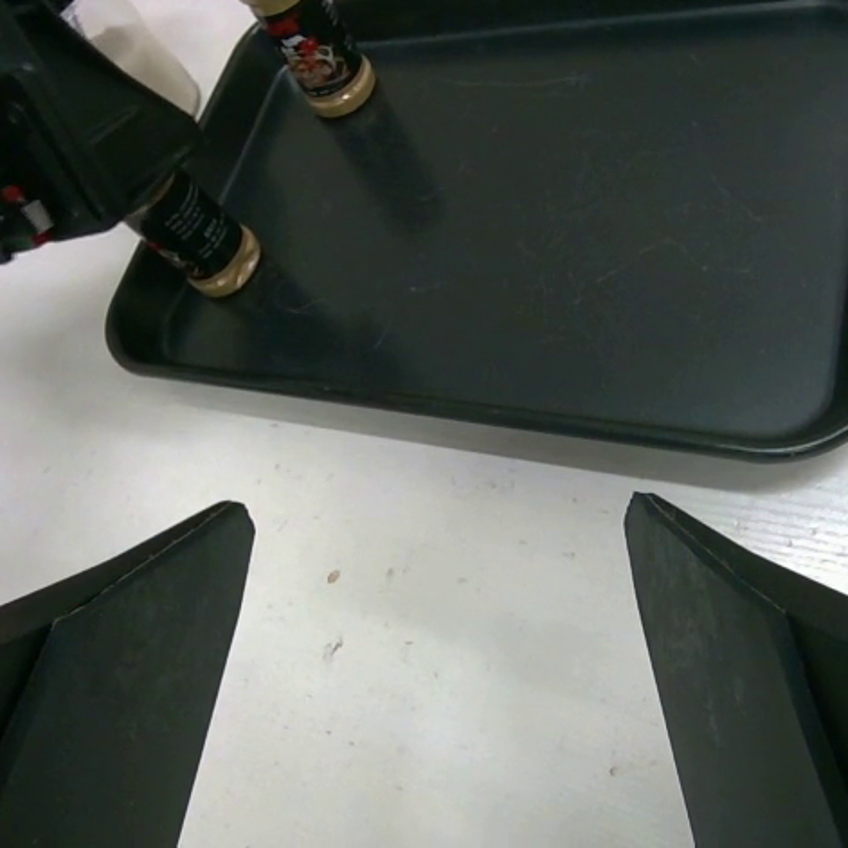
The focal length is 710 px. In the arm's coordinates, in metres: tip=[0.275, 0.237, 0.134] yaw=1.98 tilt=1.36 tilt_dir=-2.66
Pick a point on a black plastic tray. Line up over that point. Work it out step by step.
Black plastic tray: pixel (611, 209)
Where the gripper would land: (560, 617)
Offset right in the picture ~ 0.037 m
Offset up in the picture ~ 0.167 m
Picture right, in the arm's axes = (cos(yaw), sin(yaw)) = (cos(1.98), sin(1.98)) = (-0.398, 0.917)
Picture up, in the arm's axes = (-sin(yaw), cos(yaw)) = (-0.917, -0.398)
Move = offset right * picture right + offset up * picture up = 0.037 * (-0.398, 0.917) + 0.167 * (-0.917, -0.398) = (-0.168, -0.033) m
Target = tip + move = (0.275, 0.237) + (-0.168, -0.033) = (0.107, 0.204) m
Distance to move = sqrt((-0.168)**2 + (-0.033)**2) = 0.171 m
Lined up to begin with (within 0.02 m)? 0.171 >= 0.02, so no
